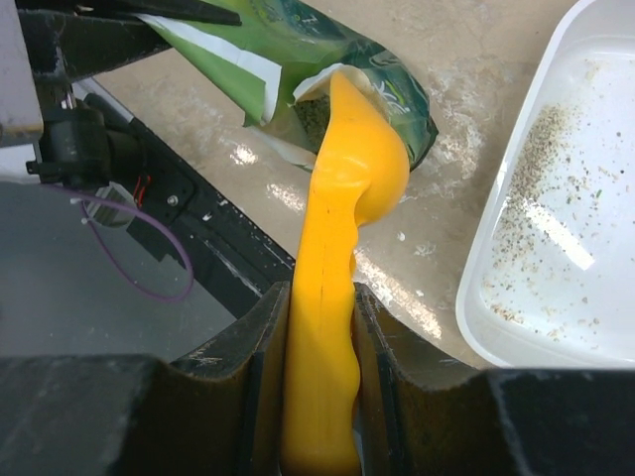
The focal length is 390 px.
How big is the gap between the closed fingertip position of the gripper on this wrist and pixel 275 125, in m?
0.099

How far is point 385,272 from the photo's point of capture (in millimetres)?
467

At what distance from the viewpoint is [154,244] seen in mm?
522

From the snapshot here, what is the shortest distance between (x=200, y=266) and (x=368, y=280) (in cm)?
21.9

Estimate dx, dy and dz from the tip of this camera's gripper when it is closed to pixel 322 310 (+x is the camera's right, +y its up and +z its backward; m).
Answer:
(0.001, -0.003, 0.025)

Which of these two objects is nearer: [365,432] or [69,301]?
[365,432]

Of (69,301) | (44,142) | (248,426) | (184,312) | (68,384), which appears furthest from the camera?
(69,301)

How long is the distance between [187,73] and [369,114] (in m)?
0.384

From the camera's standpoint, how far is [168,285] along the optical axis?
52.5 cm

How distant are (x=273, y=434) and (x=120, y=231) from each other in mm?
521

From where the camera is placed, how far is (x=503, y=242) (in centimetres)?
43.0

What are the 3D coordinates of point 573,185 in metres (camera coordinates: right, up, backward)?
(0.263, 0.061, -0.408)

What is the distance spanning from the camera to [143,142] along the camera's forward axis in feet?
1.664

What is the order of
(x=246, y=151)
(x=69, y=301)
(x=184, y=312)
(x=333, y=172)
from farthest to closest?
1. (x=69, y=301)
2. (x=184, y=312)
3. (x=246, y=151)
4. (x=333, y=172)

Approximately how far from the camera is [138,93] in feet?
1.669

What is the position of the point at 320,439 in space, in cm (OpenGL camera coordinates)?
(-0.1, -5.0, -10.0)

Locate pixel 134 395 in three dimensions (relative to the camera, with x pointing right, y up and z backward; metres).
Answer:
(-0.016, -0.013, -0.032)

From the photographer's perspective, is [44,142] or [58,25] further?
[44,142]

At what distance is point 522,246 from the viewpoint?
1.399 ft

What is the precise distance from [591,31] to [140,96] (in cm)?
51.6

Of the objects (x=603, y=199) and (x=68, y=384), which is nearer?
(x=68, y=384)

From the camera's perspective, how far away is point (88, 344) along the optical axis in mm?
566

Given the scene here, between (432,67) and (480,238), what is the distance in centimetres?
20.2

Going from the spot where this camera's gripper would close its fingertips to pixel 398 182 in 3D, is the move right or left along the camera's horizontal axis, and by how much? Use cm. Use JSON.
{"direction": "right", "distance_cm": 3.7}

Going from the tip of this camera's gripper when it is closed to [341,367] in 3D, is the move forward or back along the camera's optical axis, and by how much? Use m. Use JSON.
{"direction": "back", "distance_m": 0.038}

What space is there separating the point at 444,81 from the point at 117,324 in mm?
532

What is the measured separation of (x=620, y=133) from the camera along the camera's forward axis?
0.392 meters
